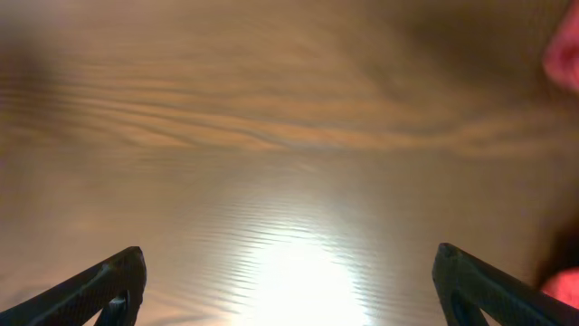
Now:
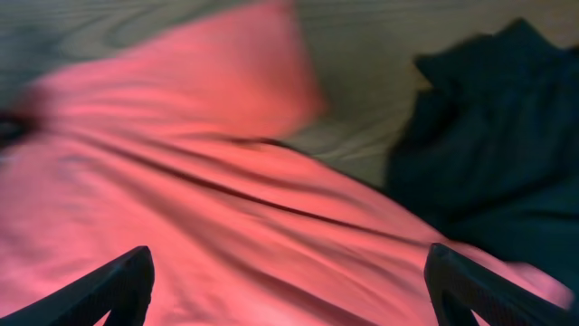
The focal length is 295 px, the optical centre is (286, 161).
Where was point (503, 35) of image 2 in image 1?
out of view
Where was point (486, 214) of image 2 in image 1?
out of view
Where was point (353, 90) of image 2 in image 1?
[514, 26]
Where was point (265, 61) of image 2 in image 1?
out of view
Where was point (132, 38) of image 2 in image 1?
out of view
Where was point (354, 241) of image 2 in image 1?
hidden
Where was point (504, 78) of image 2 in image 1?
out of view
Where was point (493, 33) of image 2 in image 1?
out of view
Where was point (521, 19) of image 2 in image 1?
out of view
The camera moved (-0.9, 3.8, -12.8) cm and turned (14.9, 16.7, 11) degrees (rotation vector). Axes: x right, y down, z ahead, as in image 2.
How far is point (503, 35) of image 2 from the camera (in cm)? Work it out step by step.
Match in image 1: out of view, so can't triangulate
Depth by eye ≈ 41.7 cm
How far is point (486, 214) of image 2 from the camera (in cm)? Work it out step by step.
Match in image 1: out of view, so can't triangulate
Depth by eye ≈ 36.7 cm
